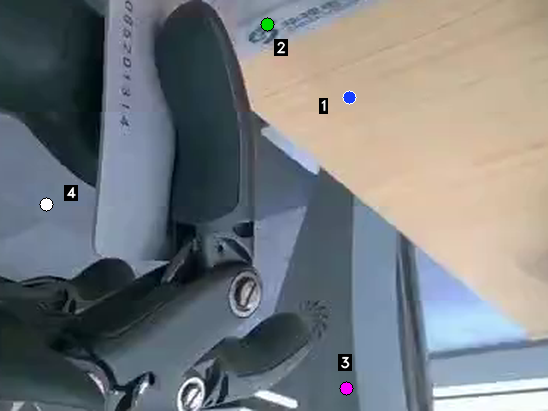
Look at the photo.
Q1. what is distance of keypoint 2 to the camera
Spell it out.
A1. Seven inches

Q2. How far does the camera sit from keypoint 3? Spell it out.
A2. Forty-seven inches

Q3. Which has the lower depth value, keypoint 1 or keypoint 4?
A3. Keypoint 1

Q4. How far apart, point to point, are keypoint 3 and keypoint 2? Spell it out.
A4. Forty-three inches

